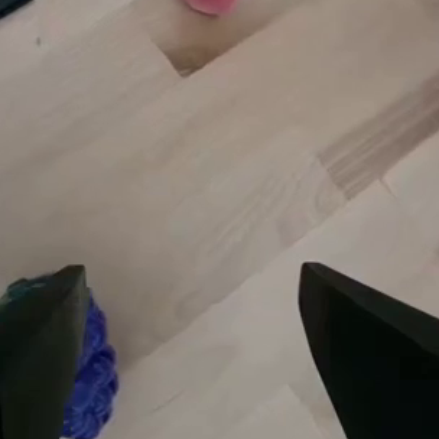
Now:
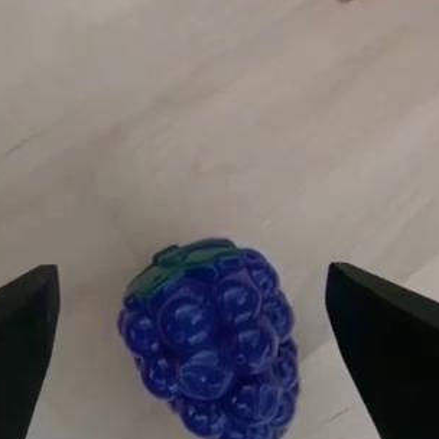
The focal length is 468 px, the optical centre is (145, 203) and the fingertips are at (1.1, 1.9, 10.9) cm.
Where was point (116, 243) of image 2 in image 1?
out of view
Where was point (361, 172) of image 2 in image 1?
[190, 215]
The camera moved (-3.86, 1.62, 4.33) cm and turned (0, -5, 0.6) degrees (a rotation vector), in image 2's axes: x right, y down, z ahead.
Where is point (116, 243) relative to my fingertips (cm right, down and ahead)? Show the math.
Same point in image 1: out of view, so can't triangulate
Depth by eye ≈ 16.1 cm
Right of the camera = (x - centre x) × depth / focal length = (116 - 145) × 16.1 / 468 = -1.0 cm
Down from the camera = (y - centre y) × depth / focal length = (243 - 203) × 16.1 / 468 = 1.4 cm
Offset = (right, down, depth) - fingertips = (-1.0, 1.4, 16.1) - (1.1, 1.9, 10.9) = (-2.1, -0.5, 5.2) cm
Between the fingers? no
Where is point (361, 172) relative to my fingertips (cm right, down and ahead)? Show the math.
Same point in image 1: (190, 215)
Lens distortion: small
With the camera's turn undone = (190, 215) rotated by (0, 5, -0.6) degrees = (232, 214)
Parallax in x = 232 - 361 = -129 px
Pixels from centre = 232 - 145 = 87 px
Depth = (focal length × move right - pixels from centre × move ahead) / parallax = (468 × (-3.86) - 87 × 4.33) / (-129) = (-1806.48 - 376.71) / (-129) = -2183.19 / (-129) = 16.9 cm
Right of the camera = (x - centre x) × depth / focal length = (361 - 145) × 16.9 / 468 = 7.8 cm
Down from the camera = (y - centre y) × depth / focal length = (172 - 203) × 16.9 / 468 = -1.1 cm
Offset = (right, down, depth) - fingertips = (7.8, -1.1, 16.9) - (1.1, 1.9, 10.9) = (6.7, -3.0, 6.0) cm
Between the fingers? no
